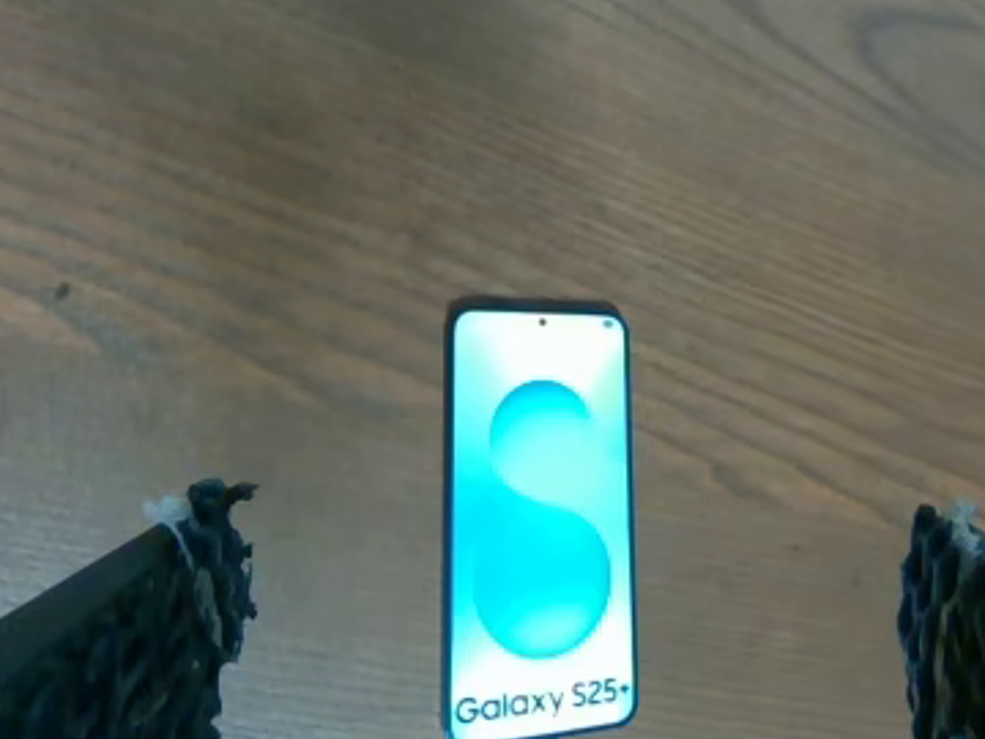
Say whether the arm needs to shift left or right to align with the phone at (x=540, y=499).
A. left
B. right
A
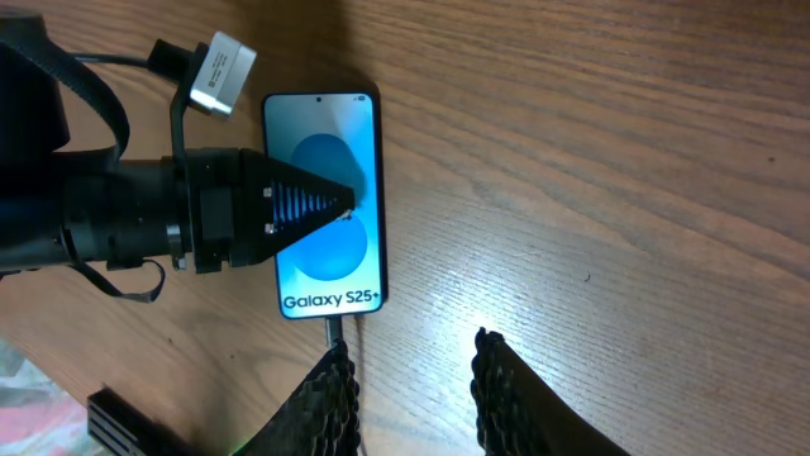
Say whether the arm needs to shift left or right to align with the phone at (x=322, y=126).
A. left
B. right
A
